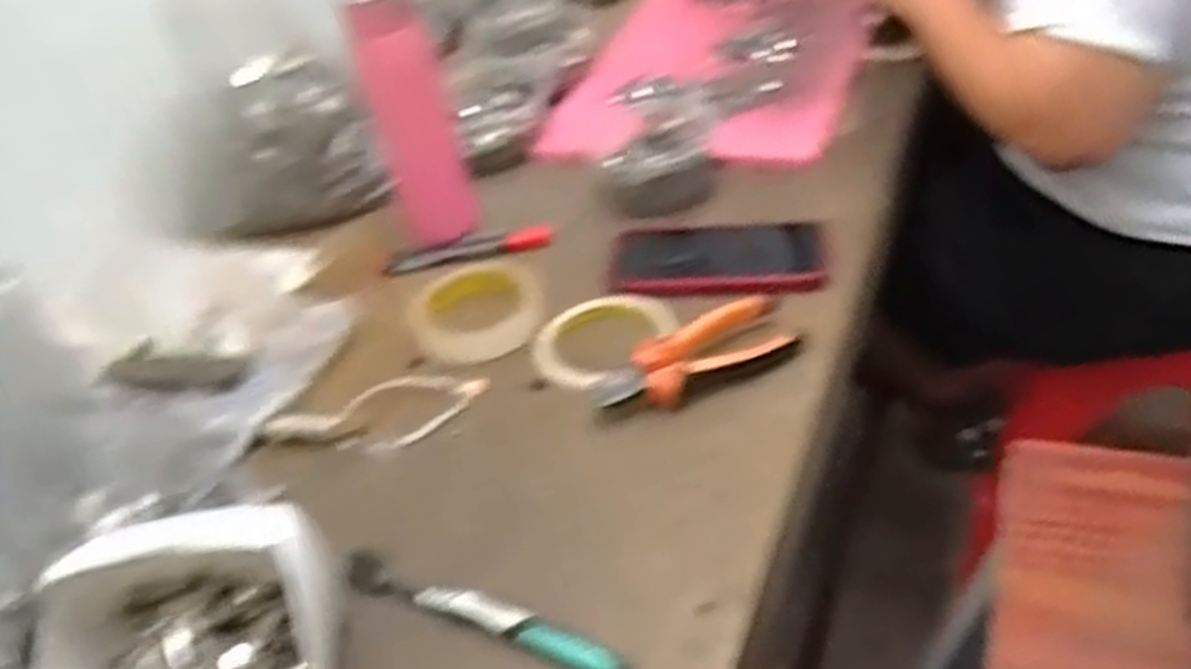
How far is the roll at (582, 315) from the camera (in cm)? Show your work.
Edge pixels: (548, 382), (661, 300)
True size across the view: about 9.8 cm
Apparent size = sqrt((661 - 548)^2 + (382 - 300)^2) = 140 px
Focal length: about 1070 px
Distance from the camera = focal length * true size / apparent size = 1070 * 9.8 / 140 = 74.9 cm
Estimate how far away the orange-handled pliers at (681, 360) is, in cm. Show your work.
Edge pixels: (594, 399), (777, 306)
True size across the view: about 13.7 cm
Apparent size = sqrt((777 - 594)^2 + (399 - 306)^2) = 205 px
Distance from the camera = focal length * true size / apparent size = 1070 * 13.7 / 205 = 71.5 cm
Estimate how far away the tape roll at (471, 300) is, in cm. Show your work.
Edge pixels: (405, 312), (544, 311)
True size across the view: about 10.4 cm
Apparent size = sqrt((544 - 405)^2 + (312 - 311)^2) = 139 px
Distance from the camera = focal length * true size / apparent size = 1070 * 10.4 / 139 = 80.1 cm
